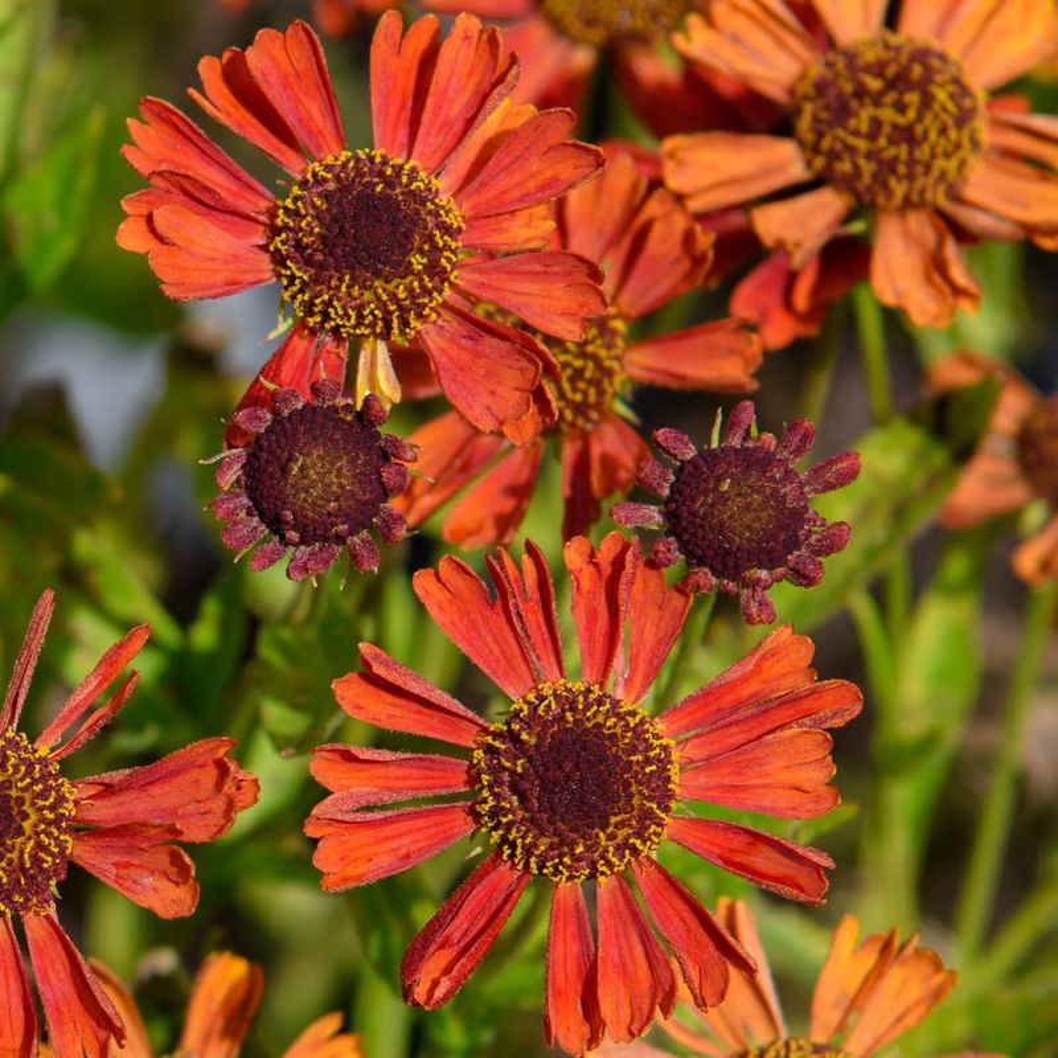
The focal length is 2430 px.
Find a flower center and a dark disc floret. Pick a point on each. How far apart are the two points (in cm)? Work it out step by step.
Flower center: pixel (574, 783), depth: about 22.8 cm
Dark disc floret: pixel (741, 509), depth: about 22.7 cm
Difference across the image: about 3.0 cm
Depth difference = 22.8 - 22.7 = 0.1 cm
Distance = sqrt(difference across the image^2 + depth difference^2) = sqrt(3.0^2 + 0.1^2) = 3.0 cm
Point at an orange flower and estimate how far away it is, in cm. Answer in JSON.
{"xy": [376, 214], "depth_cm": 23.9}
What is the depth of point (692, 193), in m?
0.259
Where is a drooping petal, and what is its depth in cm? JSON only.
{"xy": [172, 792], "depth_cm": 22.2}
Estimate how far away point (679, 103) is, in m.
0.284
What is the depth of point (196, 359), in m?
0.320
